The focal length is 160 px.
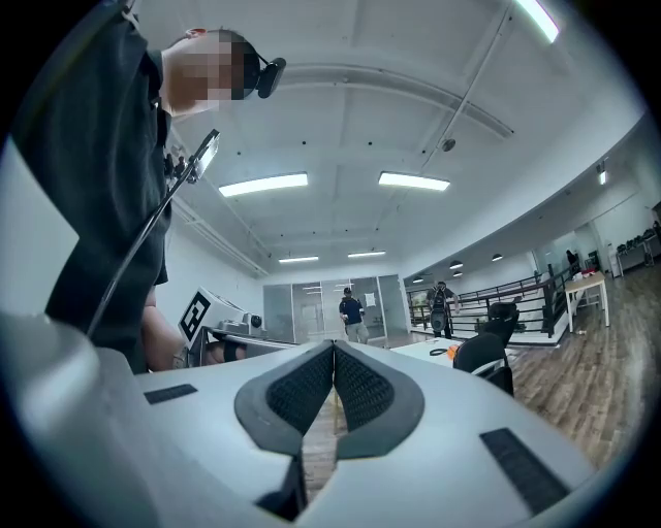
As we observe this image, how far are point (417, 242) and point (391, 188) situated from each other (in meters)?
2.556

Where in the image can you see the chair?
(485, 358)

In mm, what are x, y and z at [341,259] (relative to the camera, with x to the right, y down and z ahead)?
(274, -199, 5952)

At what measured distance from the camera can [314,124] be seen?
1781mm

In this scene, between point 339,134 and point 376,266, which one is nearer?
point 339,134

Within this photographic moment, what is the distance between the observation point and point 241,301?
13.430ft

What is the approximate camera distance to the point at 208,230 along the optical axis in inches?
94.07

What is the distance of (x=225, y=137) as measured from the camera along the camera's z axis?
1.654 m

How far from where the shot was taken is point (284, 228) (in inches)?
176.40

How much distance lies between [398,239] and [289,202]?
175.84 inches

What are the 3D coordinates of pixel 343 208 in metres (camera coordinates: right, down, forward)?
(0.240, -1.461, 3.927)

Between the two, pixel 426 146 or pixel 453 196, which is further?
pixel 453 196

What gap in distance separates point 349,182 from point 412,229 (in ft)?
11.020

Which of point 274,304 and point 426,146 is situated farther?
point 274,304

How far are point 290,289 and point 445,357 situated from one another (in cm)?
524.5

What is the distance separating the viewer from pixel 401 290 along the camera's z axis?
5.803 metres

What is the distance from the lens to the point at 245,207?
3.368 metres

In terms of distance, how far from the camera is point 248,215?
3.640 meters
